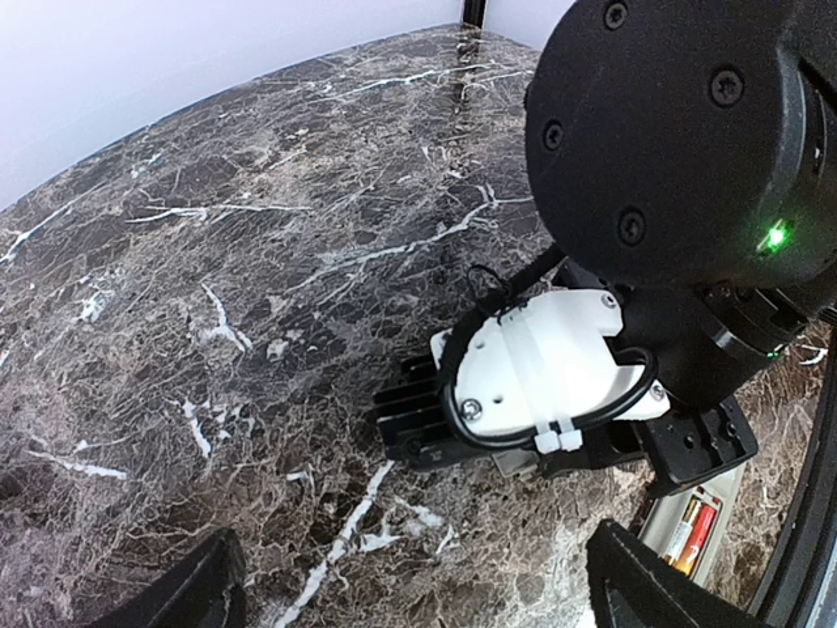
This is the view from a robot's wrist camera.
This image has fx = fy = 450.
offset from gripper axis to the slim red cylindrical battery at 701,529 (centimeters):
right by 16, down by 10
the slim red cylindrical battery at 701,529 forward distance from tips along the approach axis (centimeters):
7
